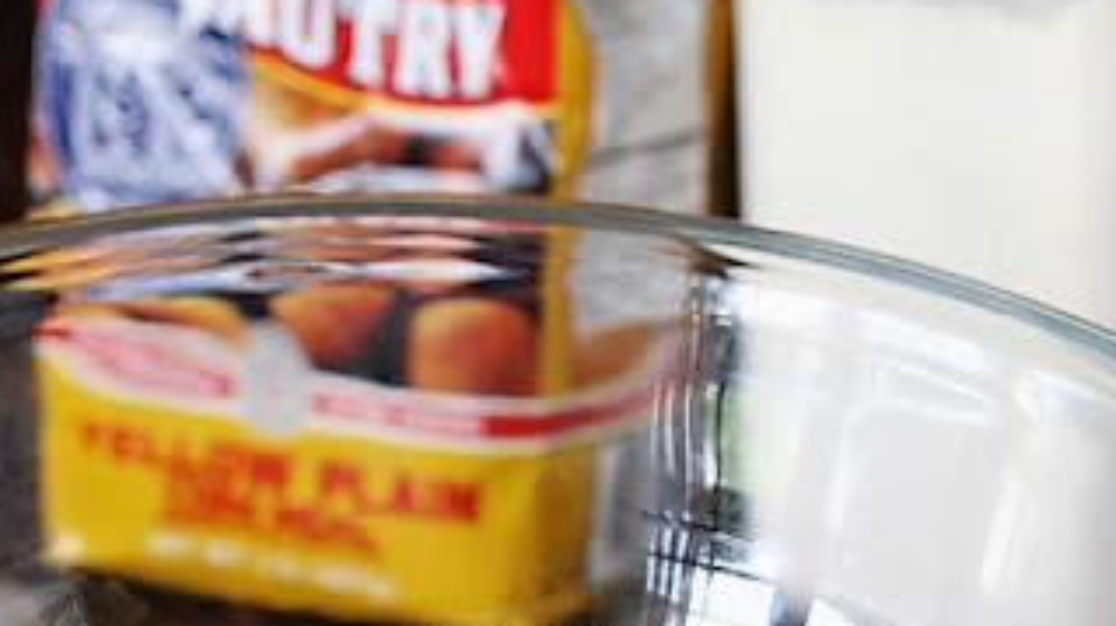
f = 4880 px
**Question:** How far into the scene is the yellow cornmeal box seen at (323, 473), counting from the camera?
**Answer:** 95.6 centimetres.

